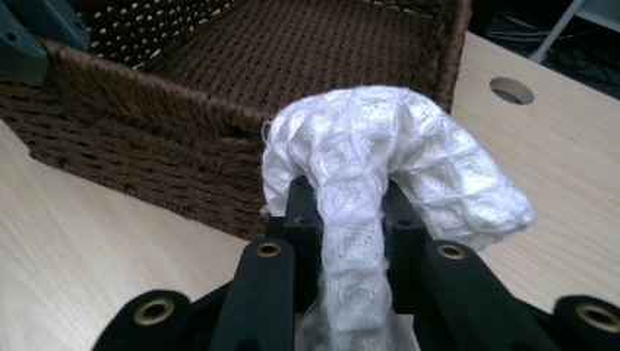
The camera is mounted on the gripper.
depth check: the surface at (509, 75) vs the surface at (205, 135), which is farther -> surface at (509, 75)
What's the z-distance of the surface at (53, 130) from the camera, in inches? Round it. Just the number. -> 8
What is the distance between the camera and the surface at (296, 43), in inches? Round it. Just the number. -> 14
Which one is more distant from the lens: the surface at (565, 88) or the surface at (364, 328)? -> surface at (565, 88)
